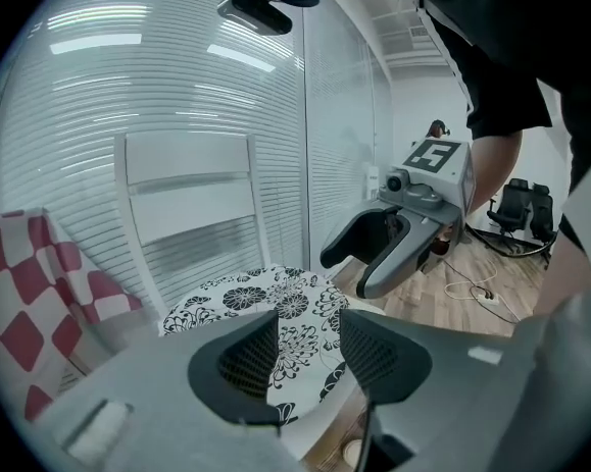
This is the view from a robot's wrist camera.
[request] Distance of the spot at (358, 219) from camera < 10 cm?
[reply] no
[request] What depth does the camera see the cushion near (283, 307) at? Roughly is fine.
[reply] 33 cm
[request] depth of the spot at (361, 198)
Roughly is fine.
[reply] 127 cm
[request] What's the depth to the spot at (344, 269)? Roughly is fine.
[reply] 125 cm
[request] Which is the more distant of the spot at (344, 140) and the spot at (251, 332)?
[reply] the spot at (344, 140)
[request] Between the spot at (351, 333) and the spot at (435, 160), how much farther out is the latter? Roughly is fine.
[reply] 5 cm
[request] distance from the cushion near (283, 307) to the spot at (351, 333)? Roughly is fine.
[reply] 28 cm
